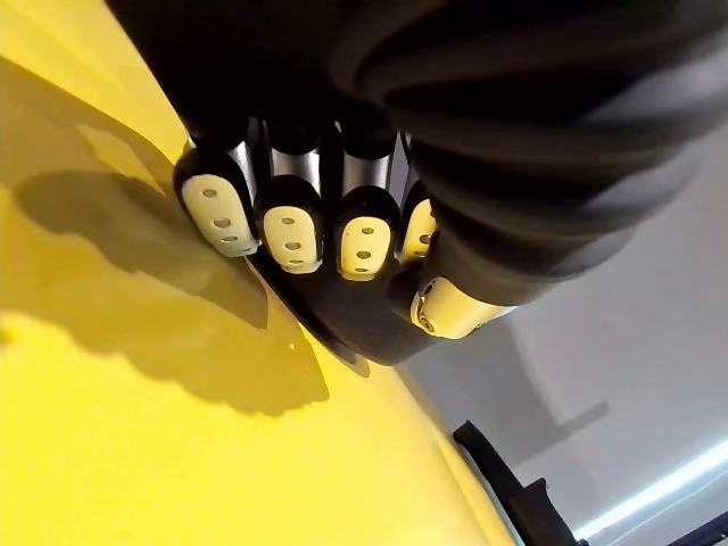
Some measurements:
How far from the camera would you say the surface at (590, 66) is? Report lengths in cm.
4.3 centimetres

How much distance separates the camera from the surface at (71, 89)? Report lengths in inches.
4.2 inches

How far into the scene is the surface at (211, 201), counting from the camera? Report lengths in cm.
8.5 centimetres

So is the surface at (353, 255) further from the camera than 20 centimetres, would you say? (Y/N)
N

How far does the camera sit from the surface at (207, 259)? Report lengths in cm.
9.3 centimetres

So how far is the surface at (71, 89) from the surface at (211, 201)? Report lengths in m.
0.073 metres

